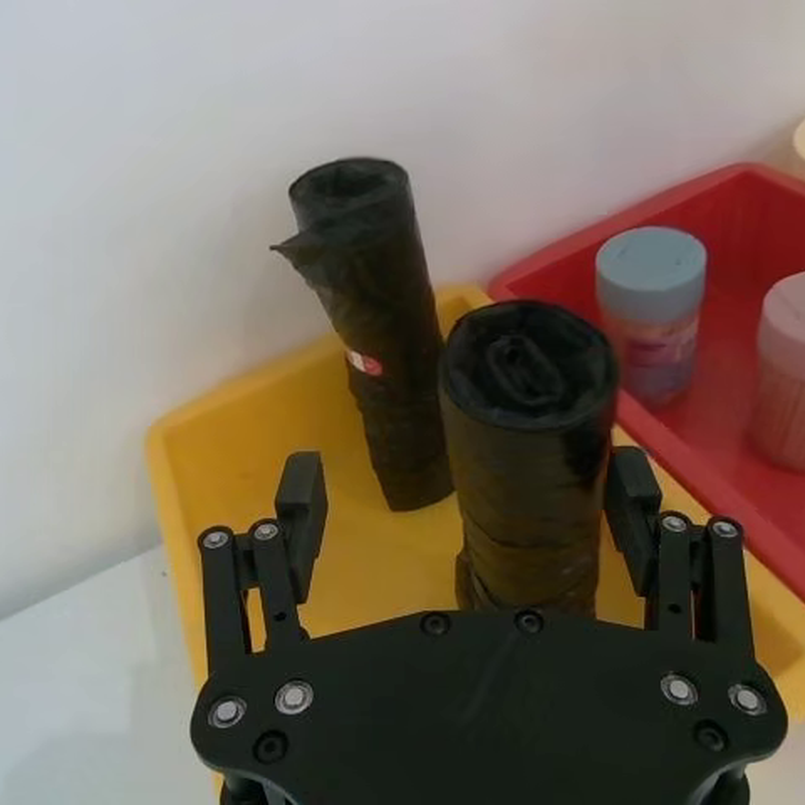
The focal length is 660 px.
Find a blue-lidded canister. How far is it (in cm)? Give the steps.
Position in the image: (649, 267)
Edges: (602, 316), (698, 316)
Size in pixels = 698 − 602 = 96 px
Physical size ≈ 4.4 cm
Depth = focal length × physical size / size in pixels = 660 × 4.4 / 96 = 30.3 cm
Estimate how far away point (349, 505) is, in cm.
34.8
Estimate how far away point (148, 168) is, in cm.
24.8
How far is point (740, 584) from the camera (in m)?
0.14
